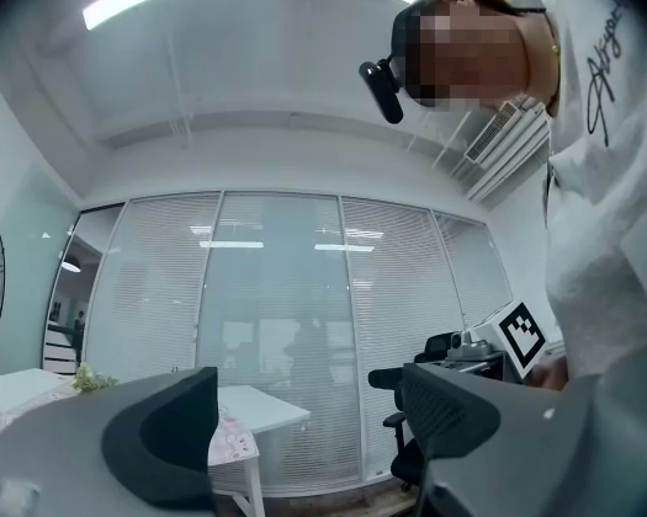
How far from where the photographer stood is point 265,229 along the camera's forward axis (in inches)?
58.96

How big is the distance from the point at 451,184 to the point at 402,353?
8.362 ft

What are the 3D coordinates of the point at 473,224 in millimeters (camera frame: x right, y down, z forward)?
(2024, -497, 2131)

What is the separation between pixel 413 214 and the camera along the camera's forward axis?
191.3 centimetres

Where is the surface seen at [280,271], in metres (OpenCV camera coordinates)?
(-0.322, 0.095, 1.358)

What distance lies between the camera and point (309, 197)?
1744 millimetres

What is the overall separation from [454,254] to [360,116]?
192.4cm

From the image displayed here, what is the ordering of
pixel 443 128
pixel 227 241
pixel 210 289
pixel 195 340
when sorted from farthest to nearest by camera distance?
pixel 443 128
pixel 227 241
pixel 210 289
pixel 195 340

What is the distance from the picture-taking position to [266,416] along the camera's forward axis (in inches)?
20.11

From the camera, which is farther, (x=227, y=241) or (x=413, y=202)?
(x=413, y=202)

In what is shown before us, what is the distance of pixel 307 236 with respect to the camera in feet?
5.03

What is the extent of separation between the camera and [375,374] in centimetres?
21.6

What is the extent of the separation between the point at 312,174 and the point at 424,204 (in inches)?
52.21

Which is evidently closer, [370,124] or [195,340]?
[195,340]

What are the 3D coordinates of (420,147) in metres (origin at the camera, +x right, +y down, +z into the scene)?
(1.487, -1.736, 2.492)

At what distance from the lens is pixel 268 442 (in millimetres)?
813

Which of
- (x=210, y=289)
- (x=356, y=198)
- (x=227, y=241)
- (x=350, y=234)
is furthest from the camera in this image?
(x=356, y=198)

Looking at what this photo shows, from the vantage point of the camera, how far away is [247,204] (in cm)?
158.4

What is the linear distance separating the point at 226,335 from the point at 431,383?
1.32m

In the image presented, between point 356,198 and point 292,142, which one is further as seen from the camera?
point 292,142

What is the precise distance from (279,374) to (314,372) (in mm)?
235

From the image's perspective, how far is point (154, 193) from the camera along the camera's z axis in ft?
4.79

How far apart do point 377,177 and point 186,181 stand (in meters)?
2.08
